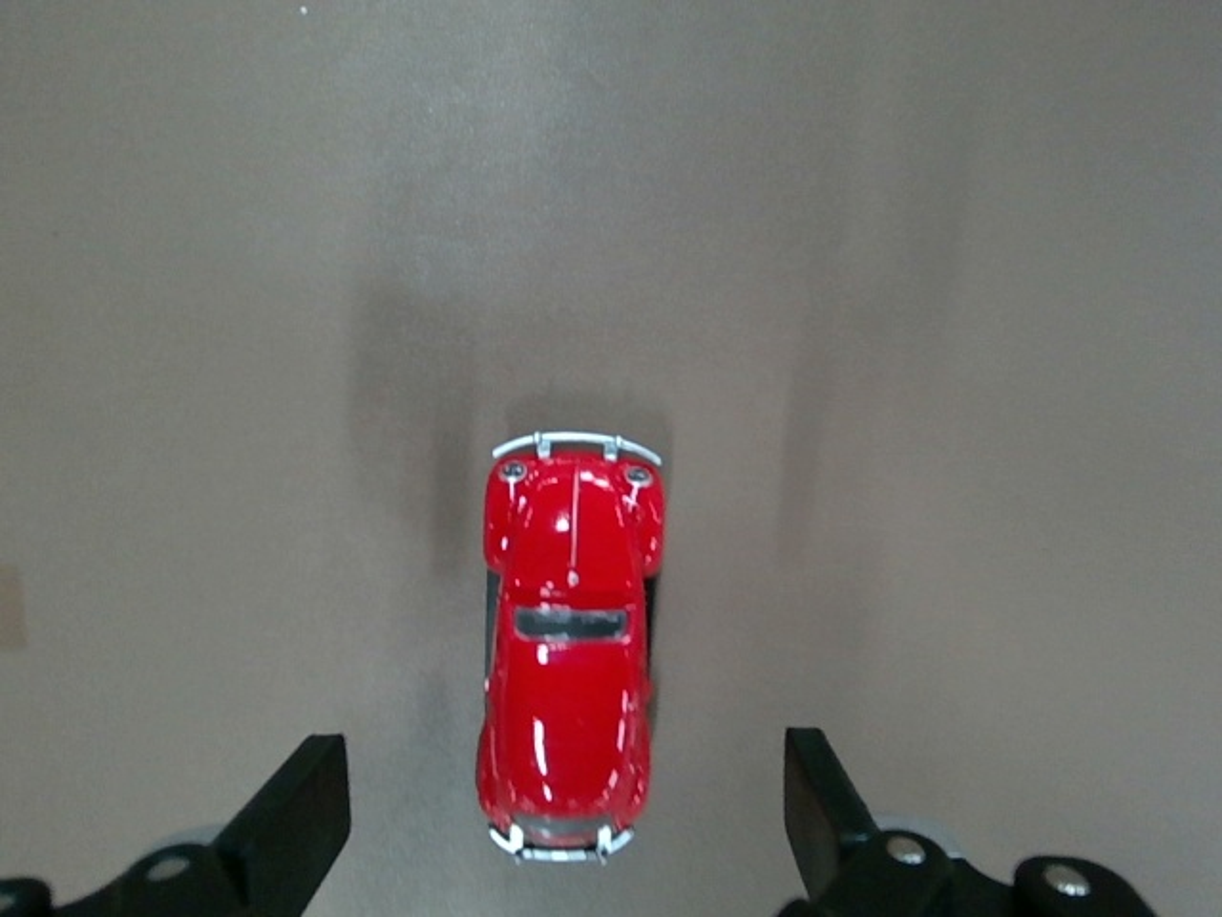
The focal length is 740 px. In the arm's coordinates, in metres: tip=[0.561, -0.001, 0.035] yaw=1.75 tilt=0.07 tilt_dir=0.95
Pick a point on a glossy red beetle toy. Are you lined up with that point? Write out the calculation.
Glossy red beetle toy: pixel (575, 505)
Spot straight below the gripper: (571, 720)
Offset right in the image: about 0.003 m
Offset up in the image: about 0.049 m
Image right, in the arm's axes = (cos(yaw), sin(yaw)) = (cos(1.75), sin(1.75)) = (-0.178, 0.984)
Image up, in the arm's axes = (-sin(yaw), cos(yaw)) = (-0.984, -0.178)
Move = offset right * image right + offset up * image up = 0.003 * (-0.178, 0.984) + 0.049 * (-0.984, -0.178) = (-0.049, -0.006) m
Goal = tip + move = (0.561, -0.001) + (-0.049, -0.006) = (0.512, -0.007) m
Distance to move = sqrt((-0.049)^2 + (-0.006)^2) = 0.049 m
Lined up (within 0.02 m)? 0.049 >= 0.02, so no
